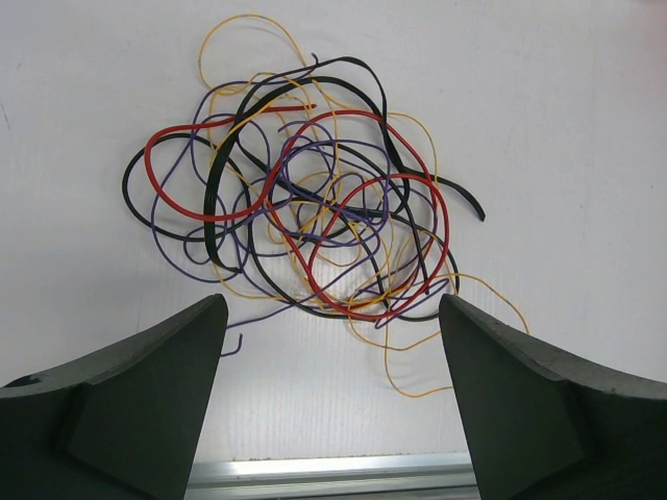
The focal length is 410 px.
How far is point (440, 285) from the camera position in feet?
1.109

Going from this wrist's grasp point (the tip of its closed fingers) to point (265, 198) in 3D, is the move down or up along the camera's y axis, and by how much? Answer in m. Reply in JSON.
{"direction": "up", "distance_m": 0.060}

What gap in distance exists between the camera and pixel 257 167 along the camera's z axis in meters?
0.302

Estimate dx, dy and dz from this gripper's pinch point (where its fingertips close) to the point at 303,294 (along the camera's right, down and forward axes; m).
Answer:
(-0.011, 0.007, 0.160)

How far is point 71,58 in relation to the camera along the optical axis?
274 millimetres

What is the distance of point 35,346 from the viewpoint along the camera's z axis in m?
0.267

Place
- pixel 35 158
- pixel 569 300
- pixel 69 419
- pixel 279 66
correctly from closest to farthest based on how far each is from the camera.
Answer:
pixel 69 419
pixel 35 158
pixel 279 66
pixel 569 300

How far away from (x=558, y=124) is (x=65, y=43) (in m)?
0.412

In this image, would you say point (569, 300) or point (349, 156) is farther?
point (569, 300)

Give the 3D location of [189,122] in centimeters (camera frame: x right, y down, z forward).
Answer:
(-9.5, -10.2, 29.2)

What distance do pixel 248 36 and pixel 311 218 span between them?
0.146 m

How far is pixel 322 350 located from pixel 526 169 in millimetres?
249

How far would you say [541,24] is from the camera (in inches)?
14.61

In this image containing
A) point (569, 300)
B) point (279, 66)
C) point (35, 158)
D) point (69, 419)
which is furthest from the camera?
point (569, 300)

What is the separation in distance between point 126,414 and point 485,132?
0.360 m

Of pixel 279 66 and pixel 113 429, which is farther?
pixel 279 66

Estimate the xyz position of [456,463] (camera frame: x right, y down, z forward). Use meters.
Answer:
(0.117, 0.170, 0.339)

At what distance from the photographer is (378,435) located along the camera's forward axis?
32.2 cm

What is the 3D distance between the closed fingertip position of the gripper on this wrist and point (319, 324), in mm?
165

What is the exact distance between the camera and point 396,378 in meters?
0.326

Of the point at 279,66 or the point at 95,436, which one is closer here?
the point at 95,436

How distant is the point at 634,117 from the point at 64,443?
1.718ft

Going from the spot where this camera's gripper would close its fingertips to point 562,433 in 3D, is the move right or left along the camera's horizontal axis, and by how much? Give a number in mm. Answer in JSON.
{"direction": "right", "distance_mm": 43}

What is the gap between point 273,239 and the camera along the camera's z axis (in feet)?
0.999

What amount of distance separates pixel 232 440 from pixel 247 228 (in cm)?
15.4

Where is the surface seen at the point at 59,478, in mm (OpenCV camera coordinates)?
(-41, 34, 65)

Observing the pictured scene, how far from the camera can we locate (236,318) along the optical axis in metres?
0.297
